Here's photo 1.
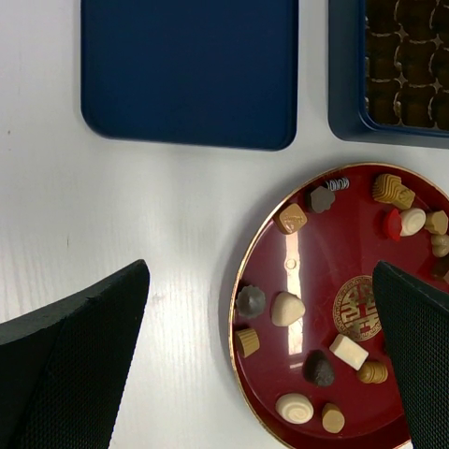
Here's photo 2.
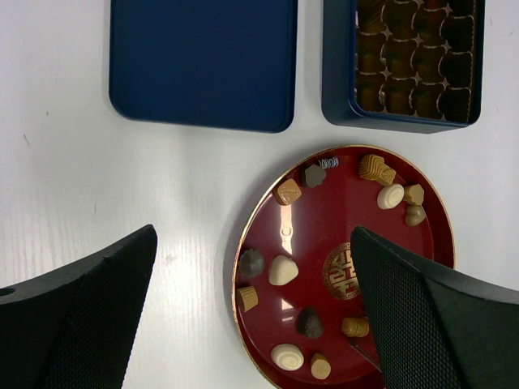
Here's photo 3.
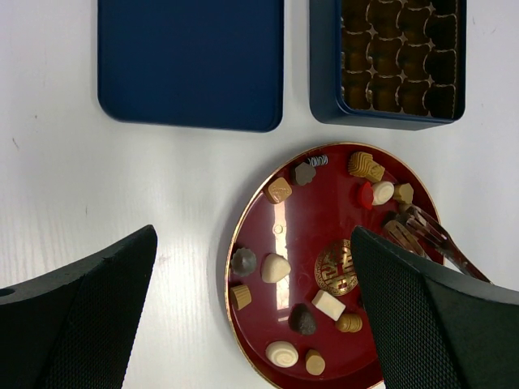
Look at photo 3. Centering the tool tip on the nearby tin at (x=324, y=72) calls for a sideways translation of 7.6 cm to the right.
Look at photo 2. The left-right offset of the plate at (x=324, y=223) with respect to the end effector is 8.0 cm to the right.
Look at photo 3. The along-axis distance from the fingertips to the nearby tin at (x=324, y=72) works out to 24.2 cm.
